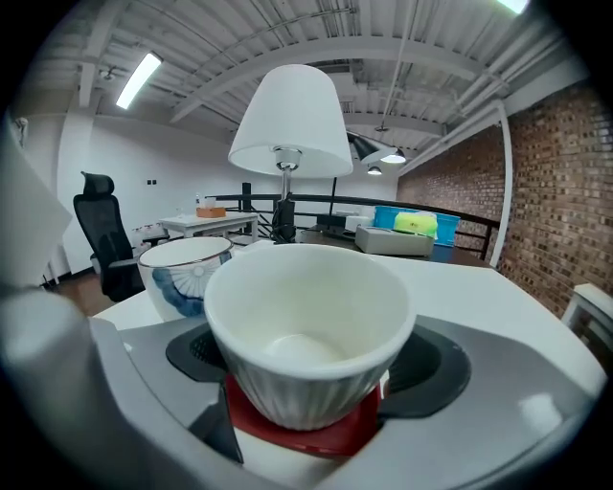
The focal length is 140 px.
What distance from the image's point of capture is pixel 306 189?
17.281 feet

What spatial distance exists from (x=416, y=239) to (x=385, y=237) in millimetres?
109

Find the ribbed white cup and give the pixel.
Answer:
(306,326)

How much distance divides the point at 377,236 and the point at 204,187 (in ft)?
14.460

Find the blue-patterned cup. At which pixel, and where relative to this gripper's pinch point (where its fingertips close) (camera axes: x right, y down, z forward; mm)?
(186, 273), offset (-66, -33, -37)

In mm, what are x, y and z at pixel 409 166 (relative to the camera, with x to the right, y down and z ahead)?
(3416, -2533, 4029)

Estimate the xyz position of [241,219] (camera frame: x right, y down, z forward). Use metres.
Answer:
(-0.653, -0.202, 1.329)

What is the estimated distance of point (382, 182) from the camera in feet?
16.461

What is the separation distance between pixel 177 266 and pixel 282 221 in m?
0.208

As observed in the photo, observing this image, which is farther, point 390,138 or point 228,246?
point 390,138

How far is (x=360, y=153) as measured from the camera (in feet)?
1.637

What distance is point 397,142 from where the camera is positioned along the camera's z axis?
3513 millimetres

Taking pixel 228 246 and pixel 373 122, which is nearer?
pixel 228 246

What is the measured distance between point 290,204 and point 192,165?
4.286 meters

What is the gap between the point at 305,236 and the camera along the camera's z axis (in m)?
0.584

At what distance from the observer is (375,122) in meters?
2.563

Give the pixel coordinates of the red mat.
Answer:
[308, 437]

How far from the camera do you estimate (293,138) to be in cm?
14.5

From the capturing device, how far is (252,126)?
0.154 metres

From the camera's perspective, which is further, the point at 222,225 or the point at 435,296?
the point at 222,225
